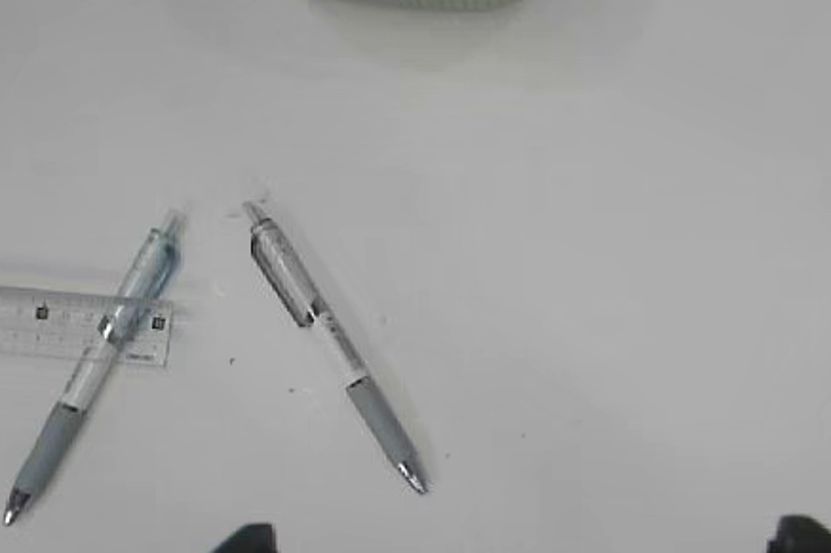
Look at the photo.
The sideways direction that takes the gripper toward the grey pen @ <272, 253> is left.
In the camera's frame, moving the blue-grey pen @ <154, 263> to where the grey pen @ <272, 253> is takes 52mm right, 4mm up and 2mm back.
